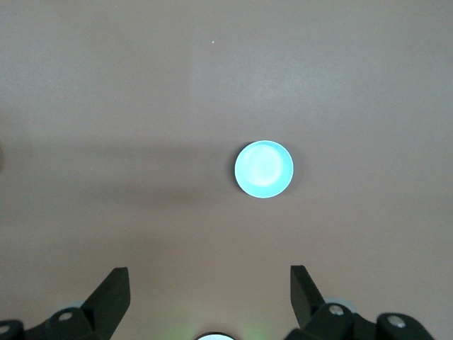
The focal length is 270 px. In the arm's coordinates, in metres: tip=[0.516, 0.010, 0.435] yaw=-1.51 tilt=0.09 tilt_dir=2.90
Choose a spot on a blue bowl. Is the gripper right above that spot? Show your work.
Blue bowl: pixel (263, 169)
Where the gripper would land: (226, 158)
Offset right in the picture: about 0.079 m
Offset up in the picture: about -0.025 m
Picture right, in the arm's axes = (cos(yaw), sin(yaw)) = (cos(-1.51), sin(-1.51)) = (0.061, -0.998)
Picture up, in the arm's axes = (-sin(yaw), cos(yaw)) = (0.998, 0.061)
Move = offset right * picture right + offset up * picture up = 0.079 * (0.061, -0.998) + (-0.025) * (0.998, 0.061) = (-0.020, -0.080) m
New position = tip + move = (0.516, 0.010) + (-0.020, -0.080) = (0.496, -0.070) m
Length of the move = sqrt((-0.020)^2 + (-0.080)^2) = 0.082 m
Lined up (within 0.02 m)? 0.082 >= 0.02, so no
